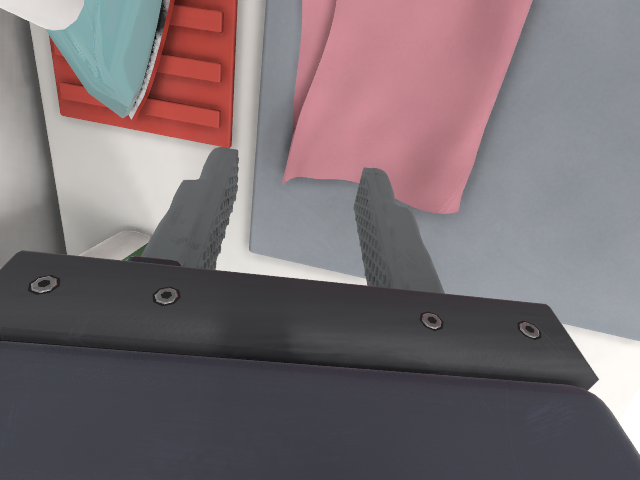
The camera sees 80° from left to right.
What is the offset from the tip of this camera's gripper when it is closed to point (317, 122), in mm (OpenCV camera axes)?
(7, -51, 88)

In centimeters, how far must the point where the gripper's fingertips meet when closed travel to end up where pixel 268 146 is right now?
11.8

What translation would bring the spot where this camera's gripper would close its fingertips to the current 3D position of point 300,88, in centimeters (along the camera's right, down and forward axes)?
(-0.4, -7.2, 8.6)

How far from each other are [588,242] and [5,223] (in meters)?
0.430

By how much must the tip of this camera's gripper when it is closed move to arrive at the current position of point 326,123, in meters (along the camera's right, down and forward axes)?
(0.013, -0.050, 0.087)

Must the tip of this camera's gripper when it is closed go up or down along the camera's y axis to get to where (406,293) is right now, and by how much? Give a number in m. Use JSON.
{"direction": "down", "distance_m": 0.037}

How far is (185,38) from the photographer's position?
0.254m

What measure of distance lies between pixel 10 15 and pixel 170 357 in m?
0.344

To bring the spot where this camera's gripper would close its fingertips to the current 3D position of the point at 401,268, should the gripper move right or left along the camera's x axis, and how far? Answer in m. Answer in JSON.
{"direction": "right", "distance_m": 0.032}

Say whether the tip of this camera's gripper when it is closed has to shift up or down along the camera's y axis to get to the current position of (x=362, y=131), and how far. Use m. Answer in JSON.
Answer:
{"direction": "up", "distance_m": 0.045}

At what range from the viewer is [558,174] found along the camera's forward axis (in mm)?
238

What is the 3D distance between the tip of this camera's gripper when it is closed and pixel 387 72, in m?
0.115

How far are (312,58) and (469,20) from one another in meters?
0.092

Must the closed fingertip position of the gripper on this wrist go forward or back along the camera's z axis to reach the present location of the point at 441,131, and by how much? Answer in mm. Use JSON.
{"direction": "forward", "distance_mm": 69}

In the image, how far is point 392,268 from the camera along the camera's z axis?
108 millimetres

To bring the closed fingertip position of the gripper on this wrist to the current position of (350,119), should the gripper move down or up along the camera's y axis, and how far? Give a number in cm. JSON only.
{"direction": "up", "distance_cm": 5.1}

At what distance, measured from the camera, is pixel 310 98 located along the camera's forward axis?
0.243 metres

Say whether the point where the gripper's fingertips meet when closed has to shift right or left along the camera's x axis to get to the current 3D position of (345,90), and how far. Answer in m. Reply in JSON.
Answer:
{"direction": "right", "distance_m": 0.025}

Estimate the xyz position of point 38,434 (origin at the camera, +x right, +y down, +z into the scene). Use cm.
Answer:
(-3.5, 2.4, 4.8)

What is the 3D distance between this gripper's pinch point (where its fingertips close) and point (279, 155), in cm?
11.5
